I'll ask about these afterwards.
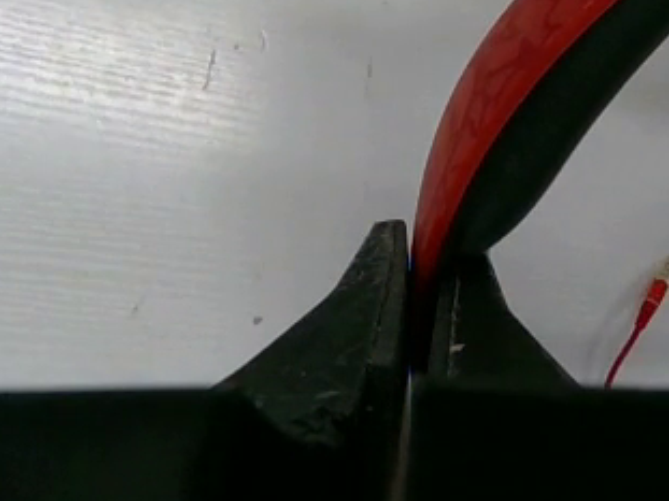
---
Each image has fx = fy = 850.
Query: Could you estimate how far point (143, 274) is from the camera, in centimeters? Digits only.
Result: 36.2
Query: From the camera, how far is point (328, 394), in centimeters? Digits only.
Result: 8.2
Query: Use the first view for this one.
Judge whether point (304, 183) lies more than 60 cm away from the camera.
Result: No.
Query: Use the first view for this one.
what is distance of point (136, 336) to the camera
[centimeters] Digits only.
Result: 36.6
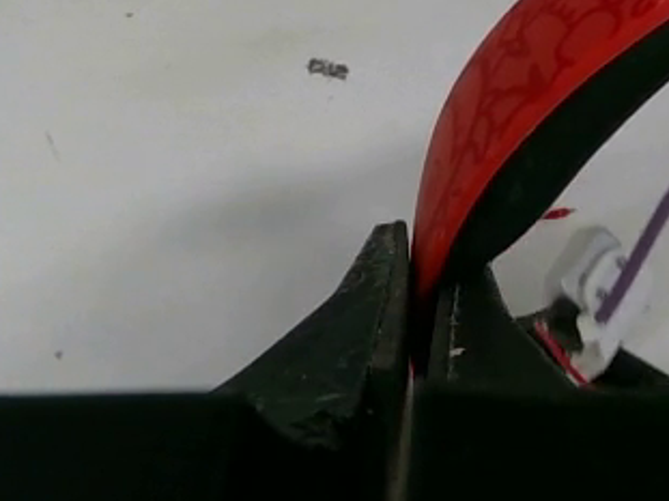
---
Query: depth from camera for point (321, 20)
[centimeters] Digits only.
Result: 55.4
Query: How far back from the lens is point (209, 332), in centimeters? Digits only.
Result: 50.7
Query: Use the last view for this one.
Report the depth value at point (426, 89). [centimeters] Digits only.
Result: 58.3
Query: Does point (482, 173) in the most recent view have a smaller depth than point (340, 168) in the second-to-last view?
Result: Yes.
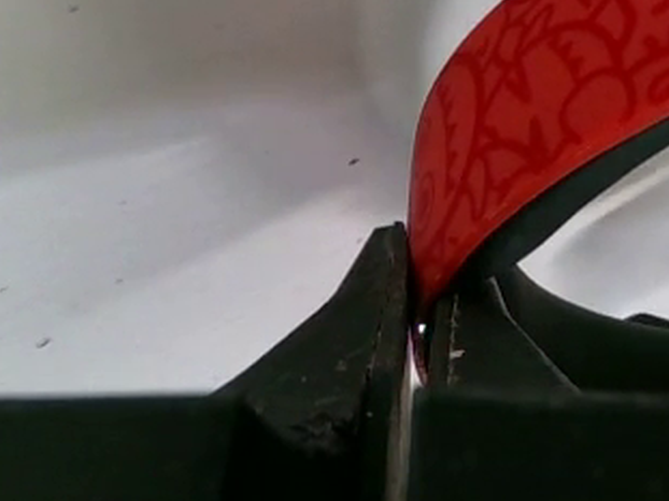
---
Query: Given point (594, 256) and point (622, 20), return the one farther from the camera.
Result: point (594, 256)
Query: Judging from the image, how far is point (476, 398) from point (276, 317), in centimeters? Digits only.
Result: 17.0
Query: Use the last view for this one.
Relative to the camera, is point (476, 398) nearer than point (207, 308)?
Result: Yes.
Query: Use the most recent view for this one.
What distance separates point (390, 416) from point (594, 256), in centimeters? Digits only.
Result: 21.9
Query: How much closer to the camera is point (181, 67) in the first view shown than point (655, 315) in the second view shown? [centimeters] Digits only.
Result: 30.6
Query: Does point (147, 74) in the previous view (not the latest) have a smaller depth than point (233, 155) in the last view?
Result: No.
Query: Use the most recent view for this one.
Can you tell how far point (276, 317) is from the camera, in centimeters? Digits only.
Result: 20.3
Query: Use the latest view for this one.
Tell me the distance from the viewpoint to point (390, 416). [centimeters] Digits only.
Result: 7.8
